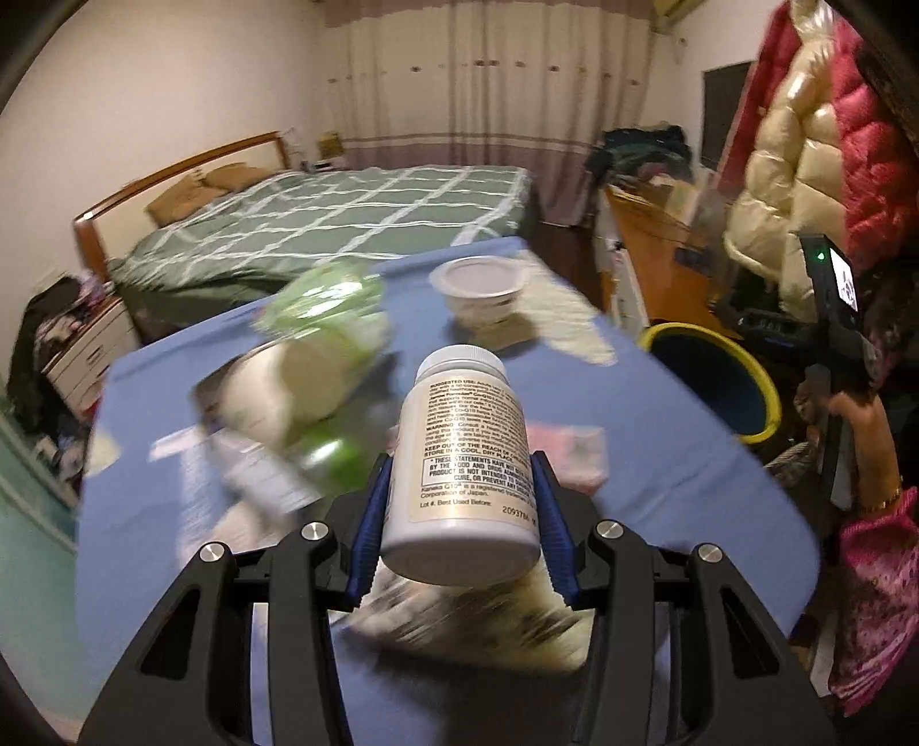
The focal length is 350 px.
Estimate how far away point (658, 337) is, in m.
0.451
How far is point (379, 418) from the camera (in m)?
0.220
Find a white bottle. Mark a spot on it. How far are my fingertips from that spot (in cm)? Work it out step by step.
Where the fingertips would meet: at (455, 470), depth ~ 13.1 cm
White bottle: at (460, 511), depth ~ 8.1 cm
Forward = object depth - fingertip depth = 8.1 - 13.1 = -5.0 cm
Right of the fingertips ~ 0.1 cm
Down from the fingertips ~ -0.3 cm
Total distance = sqrt(forward**2 + right**2 + down**2) = sqrt((-5.0)**2 + 0.1**2 + (-0.3)**2) = 5.0 cm
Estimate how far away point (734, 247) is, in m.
0.450
